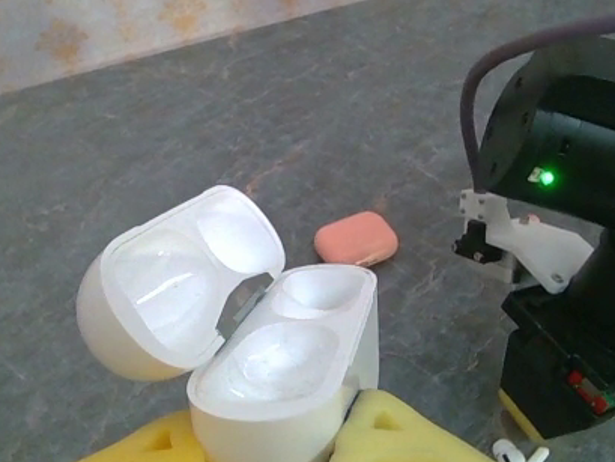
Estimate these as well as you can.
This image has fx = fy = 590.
Input: nearer the camera? the spot at (388, 375) or the worktop at (15, 199)
Output: the spot at (388, 375)
Input: Seen from the camera, which is farther off, the spot at (68, 279) or the spot at (310, 360)?
Output: the spot at (68, 279)
Input: Am I right that the white charging case at (284, 372) is closer to the camera than the spot at (318, 273), or not? Answer yes or no.
Output: yes
